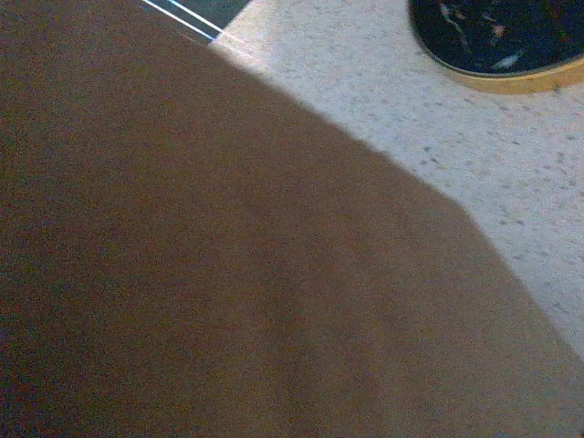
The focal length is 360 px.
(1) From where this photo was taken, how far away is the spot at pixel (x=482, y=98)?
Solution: 20.9 cm
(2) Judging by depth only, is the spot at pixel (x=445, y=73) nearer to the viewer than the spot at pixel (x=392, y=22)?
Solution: yes
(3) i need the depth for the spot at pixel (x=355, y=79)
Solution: 28.2 cm
